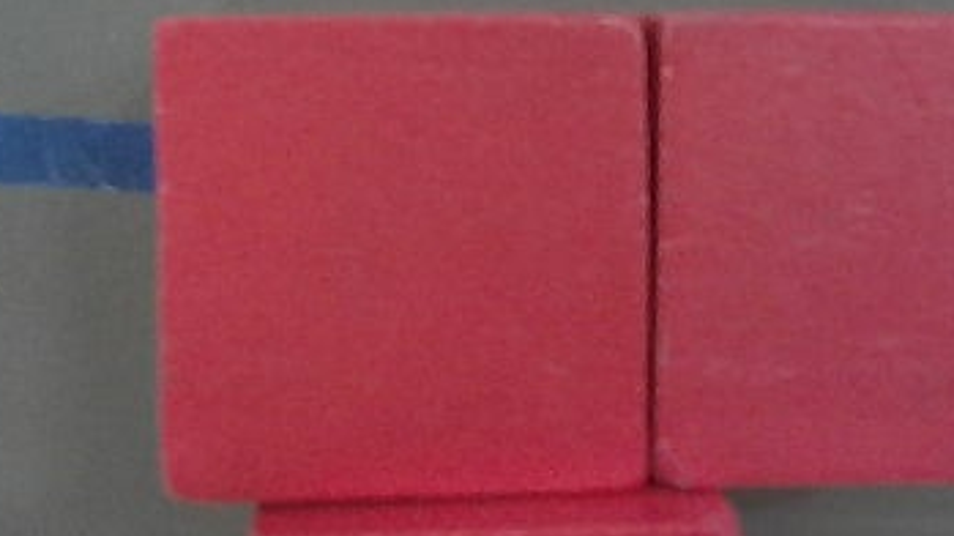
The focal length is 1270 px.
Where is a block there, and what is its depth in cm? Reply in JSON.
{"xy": [897, 190], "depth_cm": 13.4}
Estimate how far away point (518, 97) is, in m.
0.132
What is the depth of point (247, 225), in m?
0.131
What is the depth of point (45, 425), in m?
0.179
